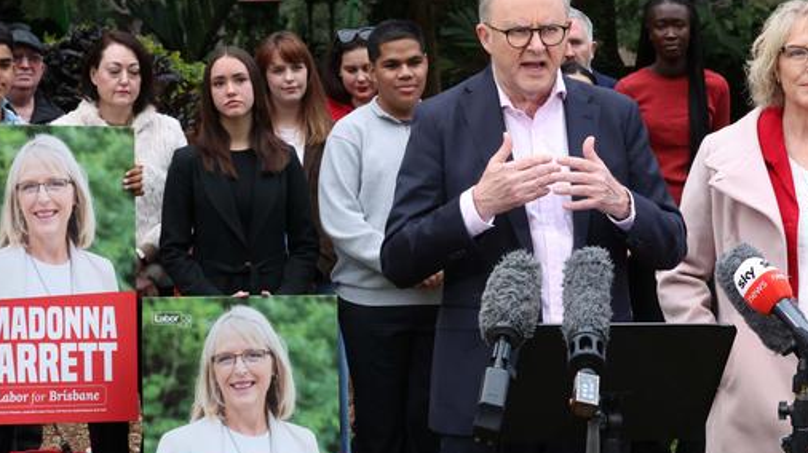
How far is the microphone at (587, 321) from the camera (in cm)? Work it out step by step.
Edge pixels: (590, 245), (585, 418)
True span across the line of sight ~ 39.1 cm
Apparent span = sqrt((590 - 585)**2 + (418 - 245)**2) = 173 px
Focal length ~ 1760 px
Distance from the camera = focal length * true span / apparent span = 1760 * 39.1 / 173 = 397.8 cm
